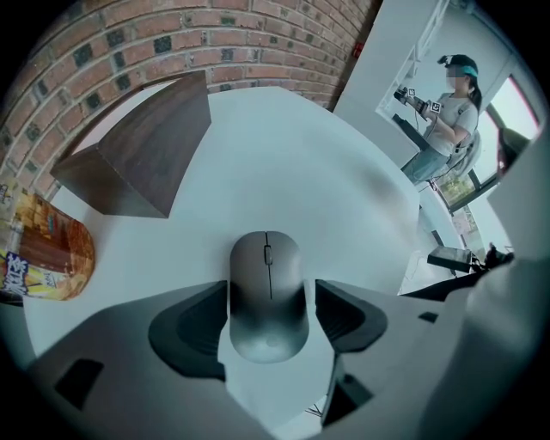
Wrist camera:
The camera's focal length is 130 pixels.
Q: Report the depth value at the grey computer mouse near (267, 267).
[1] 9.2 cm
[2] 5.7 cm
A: 1
